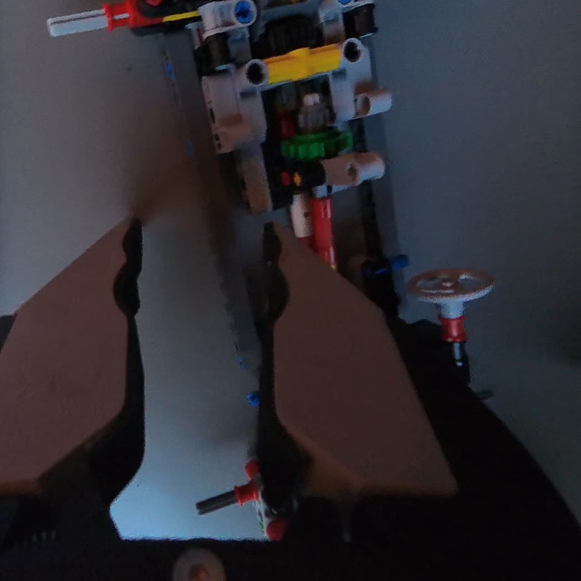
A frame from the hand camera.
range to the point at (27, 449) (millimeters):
62
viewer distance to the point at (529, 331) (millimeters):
244
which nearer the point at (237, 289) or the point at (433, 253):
point at (237, 289)
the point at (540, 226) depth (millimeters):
229
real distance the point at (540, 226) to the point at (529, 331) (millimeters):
51
